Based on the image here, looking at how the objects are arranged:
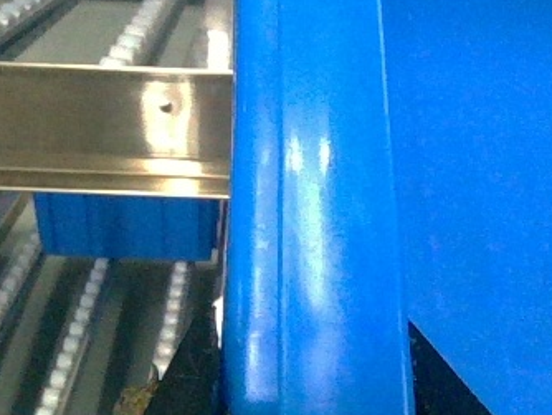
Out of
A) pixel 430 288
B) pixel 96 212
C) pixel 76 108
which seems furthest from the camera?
pixel 96 212

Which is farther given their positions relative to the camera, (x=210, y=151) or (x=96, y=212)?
(x=96, y=212)

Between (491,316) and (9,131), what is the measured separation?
38.7 centimetres

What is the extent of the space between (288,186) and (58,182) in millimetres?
452

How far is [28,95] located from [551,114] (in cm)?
36.1

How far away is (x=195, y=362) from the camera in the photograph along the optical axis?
0.283ft

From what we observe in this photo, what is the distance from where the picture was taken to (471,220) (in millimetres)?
256

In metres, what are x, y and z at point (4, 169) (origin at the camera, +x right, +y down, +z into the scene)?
(-0.208, -0.029, 0.507)

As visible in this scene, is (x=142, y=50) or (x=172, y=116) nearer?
(x=172, y=116)

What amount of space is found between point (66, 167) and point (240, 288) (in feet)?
1.482

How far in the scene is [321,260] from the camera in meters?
0.080

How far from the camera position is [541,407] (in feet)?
0.758

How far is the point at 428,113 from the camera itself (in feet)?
0.892

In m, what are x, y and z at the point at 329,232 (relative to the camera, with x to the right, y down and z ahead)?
(0.006, 0.003, 0.082)

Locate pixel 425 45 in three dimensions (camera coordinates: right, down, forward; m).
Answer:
(0.063, -0.068, 0.282)

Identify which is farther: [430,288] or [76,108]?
[76,108]

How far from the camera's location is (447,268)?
24.9 cm

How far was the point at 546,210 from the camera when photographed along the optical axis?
0.259 meters

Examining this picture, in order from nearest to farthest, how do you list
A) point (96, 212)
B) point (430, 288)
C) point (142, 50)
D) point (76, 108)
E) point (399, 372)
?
1. point (399, 372)
2. point (430, 288)
3. point (76, 108)
4. point (142, 50)
5. point (96, 212)

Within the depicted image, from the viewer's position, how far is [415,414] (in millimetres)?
81

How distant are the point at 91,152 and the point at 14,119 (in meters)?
0.062

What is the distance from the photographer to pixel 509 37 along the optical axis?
11.15 inches

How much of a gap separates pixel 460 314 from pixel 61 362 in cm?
90.7
